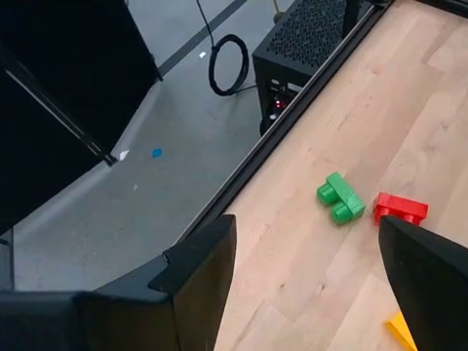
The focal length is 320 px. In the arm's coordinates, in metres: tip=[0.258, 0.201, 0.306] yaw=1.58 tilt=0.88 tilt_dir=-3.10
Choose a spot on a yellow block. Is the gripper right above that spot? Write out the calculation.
Yellow block: pixel (397, 331)
Going straight down, the gripper lands at: (302, 326)
Offset right in the image: about 0.107 m
Offset up in the image: about -0.007 m
Image right, in the arm's axes = (cos(yaw), sin(yaw)) = (cos(1.58), sin(1.58)) = (-0.009, 1.000)
Image up, in the arm's axes = (-sin(yaw), cos(yaw)) = (-1.000, -0.009)
Move = offset right * image right + offset up * image up = 0.107 * (-0.009, 1.000) + (-0.007) * (-1.000, -0.009) = (0.006, 0.107) m
Goal = tip + move = (0.258, 0.201) + (0.006, 0.107) = (0.264, 0.308) m
Distance to move = sqrt(0.006^2 + 0.107^2) = 0.107 m
Lined up (within 0.02 m)? 0.107 >= 0.02, so no
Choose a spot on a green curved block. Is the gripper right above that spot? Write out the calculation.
Green curved block: pixel (338, 196)
Going straight down, the gripper lands at: (302, 326)
Offset right in the image: about 0.053 m
Offset up in the image: about 0.156 m
Image right, in the arm's axes = (cos(yaw), sin(yaw)) = (cos(1.58), sin(1.58)) = (-0.009, 1.000)
Image up, in the arm's axes = (-sin(yaw), cos(yaw)) = (-1.000, -0.009)
Move = offset right * image right + offset up * image up = 0.053 * (-0.009, 1.000) + 0.156 * (-1.000, -0.009) = (-0.156, 0.052) m
Goal = tip + move = (0.258, 0.201) + (-0.156, 0.052) = (0.102, 0.253) m
Distance to move = sqrt((-0.156)^2 + 0.052^2) = 0.164 m
Lined up (within 0.02 m)? 0.164 >= 0.02, so no
